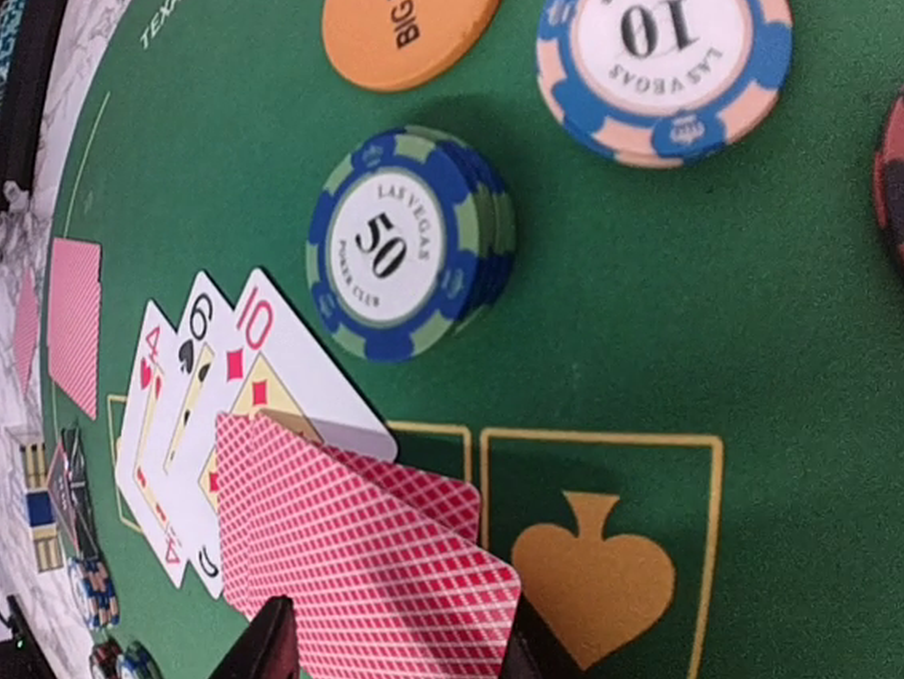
The orange disc: how do the jaws need to move on all three axes to get there? Answer: The fingertips need to go 0.1 centimeters to the right, 10.3 centimeters up and 6.0 centimeters forward.
